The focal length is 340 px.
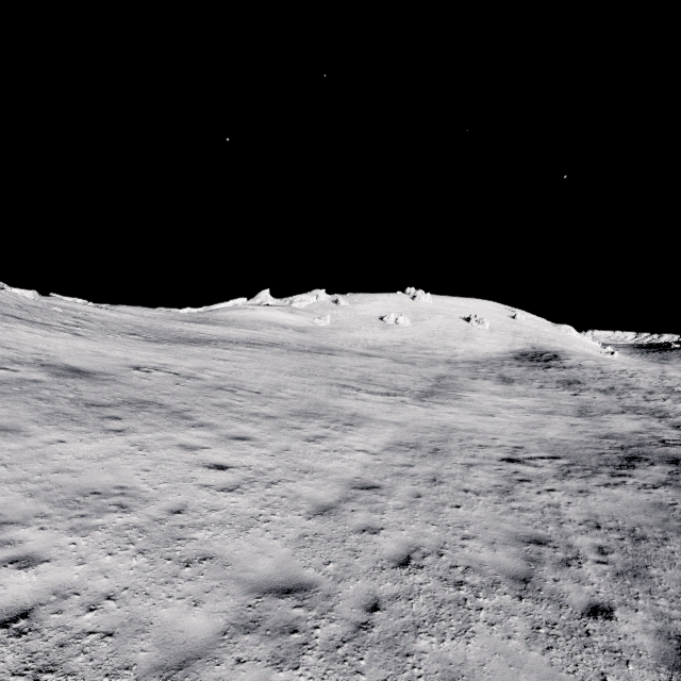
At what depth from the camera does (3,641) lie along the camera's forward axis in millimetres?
3977

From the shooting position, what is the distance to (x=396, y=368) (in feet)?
114

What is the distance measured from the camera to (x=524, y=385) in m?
33.4

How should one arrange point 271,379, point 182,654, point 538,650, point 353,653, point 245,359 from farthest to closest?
point 245,359
point 271,379
point 538,650
point 353,653
point 182,654

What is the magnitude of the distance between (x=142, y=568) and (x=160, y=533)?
0.83 metres

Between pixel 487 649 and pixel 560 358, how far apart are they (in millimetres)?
67165

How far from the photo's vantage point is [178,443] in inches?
381

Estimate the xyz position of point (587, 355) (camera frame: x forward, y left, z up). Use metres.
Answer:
(66.56, -48.36, -3.02)

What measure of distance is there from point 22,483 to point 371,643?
282 inches

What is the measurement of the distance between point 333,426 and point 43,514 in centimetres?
913

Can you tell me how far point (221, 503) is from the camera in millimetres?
7371

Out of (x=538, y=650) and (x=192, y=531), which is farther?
(x=192, y=531)

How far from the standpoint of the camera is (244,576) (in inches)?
220

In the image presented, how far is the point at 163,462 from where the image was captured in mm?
8555

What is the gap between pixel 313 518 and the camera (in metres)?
7.48

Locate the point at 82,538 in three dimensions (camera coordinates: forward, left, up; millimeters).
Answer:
(5695, 4316, -3319)

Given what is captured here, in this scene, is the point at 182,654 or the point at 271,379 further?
the point at 271,379

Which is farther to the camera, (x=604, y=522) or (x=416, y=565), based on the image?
(x=604, y=522)

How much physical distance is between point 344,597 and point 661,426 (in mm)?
24683

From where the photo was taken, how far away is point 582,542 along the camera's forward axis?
313 inches

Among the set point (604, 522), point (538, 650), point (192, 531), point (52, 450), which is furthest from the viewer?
point (604, 522)

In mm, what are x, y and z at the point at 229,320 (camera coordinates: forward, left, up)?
(58594, 19135, 3387)

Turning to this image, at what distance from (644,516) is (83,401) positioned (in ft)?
56.2
